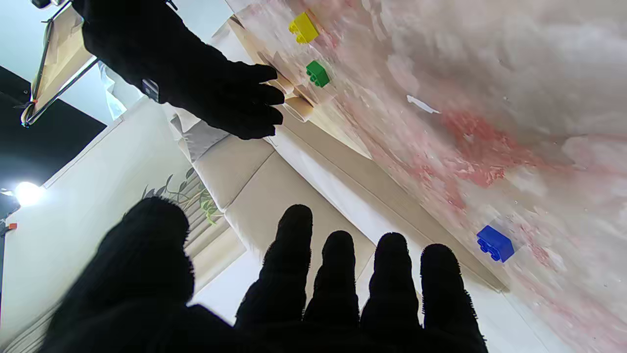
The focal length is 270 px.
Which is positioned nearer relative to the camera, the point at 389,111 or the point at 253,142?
the point at 389,111

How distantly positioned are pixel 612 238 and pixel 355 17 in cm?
24.5

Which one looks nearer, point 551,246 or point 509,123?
point 509,123

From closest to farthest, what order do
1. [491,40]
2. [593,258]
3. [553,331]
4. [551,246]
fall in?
[491,40]
[593,258]
[551,246]
[553,331]

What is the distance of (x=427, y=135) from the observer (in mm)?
279

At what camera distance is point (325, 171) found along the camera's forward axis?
2.039ft

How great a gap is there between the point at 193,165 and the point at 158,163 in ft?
0.49

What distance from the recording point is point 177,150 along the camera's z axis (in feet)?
2.69

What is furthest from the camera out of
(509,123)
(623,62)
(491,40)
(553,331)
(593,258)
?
(553,331)

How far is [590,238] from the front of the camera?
18.3 cm

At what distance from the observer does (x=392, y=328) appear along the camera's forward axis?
10.0 centimetres

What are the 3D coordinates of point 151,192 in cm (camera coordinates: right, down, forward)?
(-48.5, 3.4, 77.9)

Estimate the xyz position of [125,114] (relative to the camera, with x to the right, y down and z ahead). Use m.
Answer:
(-0.710, -0.244, 0.981)

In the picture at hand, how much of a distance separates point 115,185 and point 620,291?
1084 millimetres

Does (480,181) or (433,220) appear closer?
(480,181)

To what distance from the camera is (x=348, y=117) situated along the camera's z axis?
0.49m

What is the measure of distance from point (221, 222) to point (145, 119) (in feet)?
1.80

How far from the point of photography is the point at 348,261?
14.1 centimetres

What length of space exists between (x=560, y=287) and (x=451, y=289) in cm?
25.5

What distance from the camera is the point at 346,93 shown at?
0.40 metres

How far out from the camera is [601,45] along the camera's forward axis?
0.10m

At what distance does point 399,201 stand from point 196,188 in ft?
1.76

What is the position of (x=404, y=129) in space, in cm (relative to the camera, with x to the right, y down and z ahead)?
(10.4, -6.1, 32.0)
